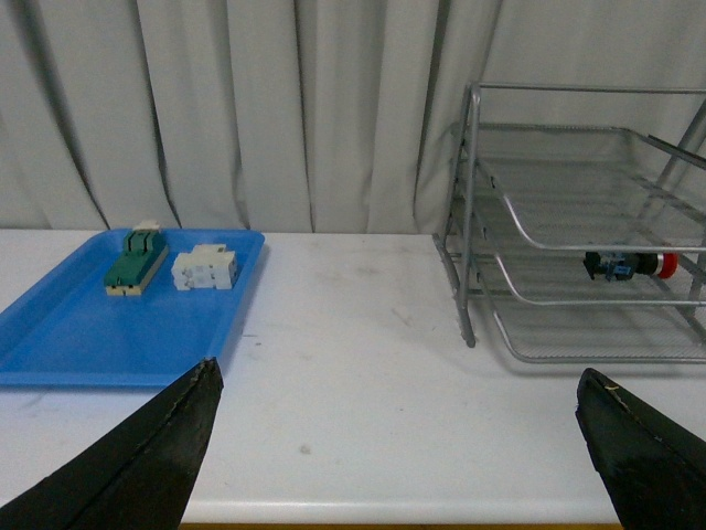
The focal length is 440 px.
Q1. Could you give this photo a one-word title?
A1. Workbench

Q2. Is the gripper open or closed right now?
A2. The gripper is open.

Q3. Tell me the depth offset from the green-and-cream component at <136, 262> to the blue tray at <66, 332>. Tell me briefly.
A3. -0.088 metres.

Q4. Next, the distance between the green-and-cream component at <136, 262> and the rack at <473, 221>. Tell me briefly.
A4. I'd say 0.457 metres.

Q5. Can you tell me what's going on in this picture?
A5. Two dark gripper fingers reach over a white table holding a blue tray with a green-and-cream part and a white part, next to a metal rack with clear shelves that has a black, blue and red item on it, all in front of a pale curtain.

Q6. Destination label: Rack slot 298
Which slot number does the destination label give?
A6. The label gives rack slot 298.

